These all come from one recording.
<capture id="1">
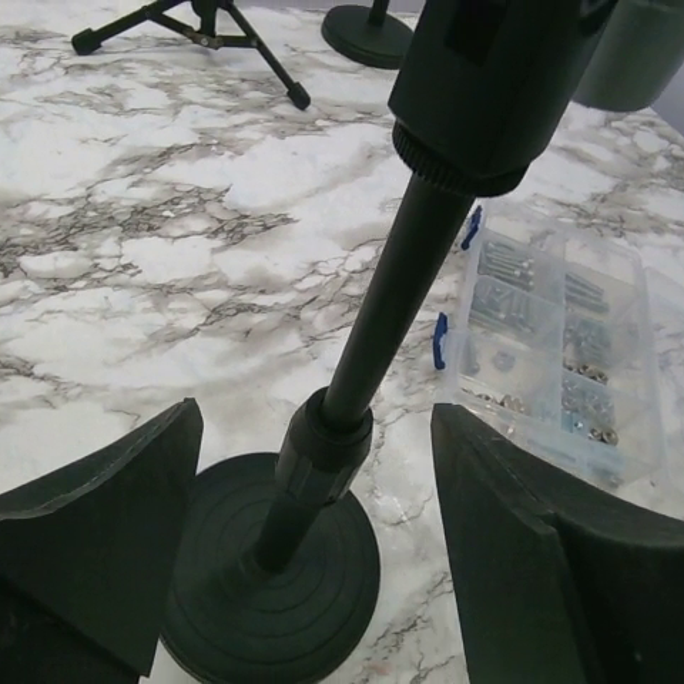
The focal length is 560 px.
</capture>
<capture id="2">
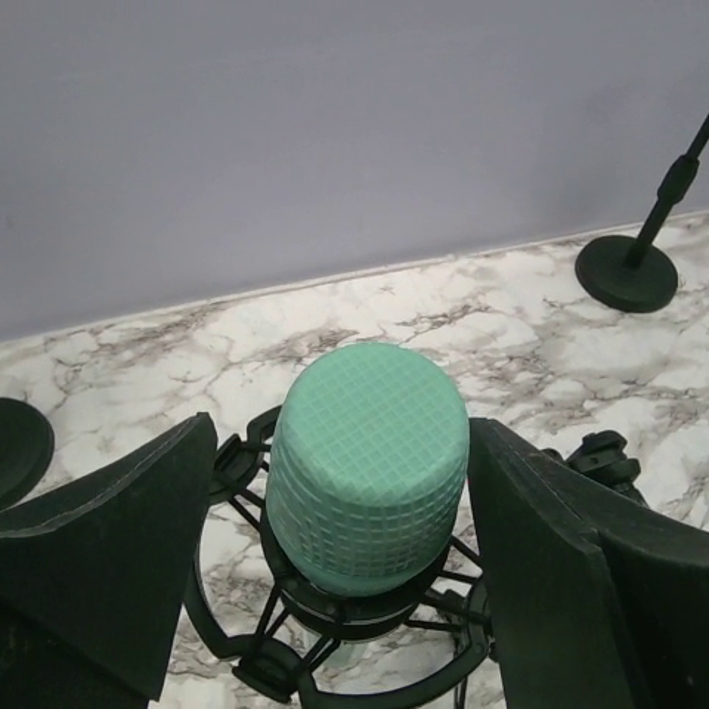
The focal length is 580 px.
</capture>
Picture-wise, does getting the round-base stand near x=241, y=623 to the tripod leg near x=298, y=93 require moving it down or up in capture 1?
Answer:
up
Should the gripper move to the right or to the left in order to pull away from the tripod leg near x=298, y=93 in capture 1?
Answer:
right
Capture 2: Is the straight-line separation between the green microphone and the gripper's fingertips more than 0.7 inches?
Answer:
yes
